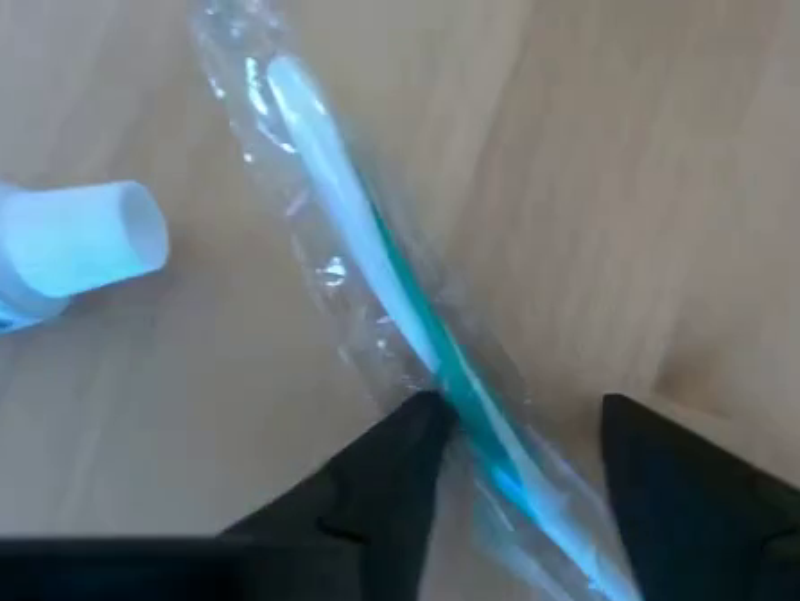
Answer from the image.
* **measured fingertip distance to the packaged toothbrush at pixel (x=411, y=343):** 1 inch.
